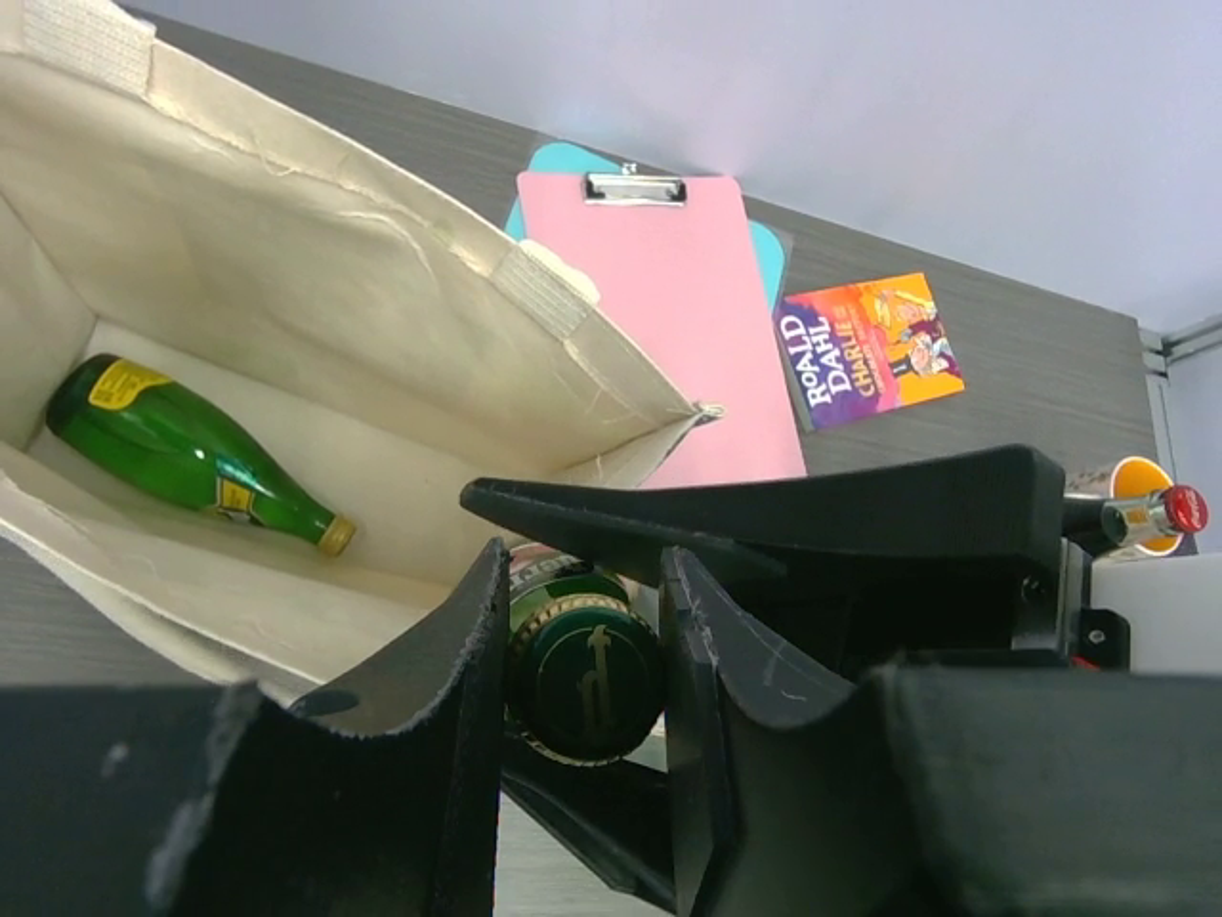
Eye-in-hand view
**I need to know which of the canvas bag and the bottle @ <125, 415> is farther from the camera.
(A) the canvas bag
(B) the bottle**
B

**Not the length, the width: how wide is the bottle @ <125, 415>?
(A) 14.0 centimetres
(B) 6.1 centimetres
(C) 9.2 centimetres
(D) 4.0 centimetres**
B

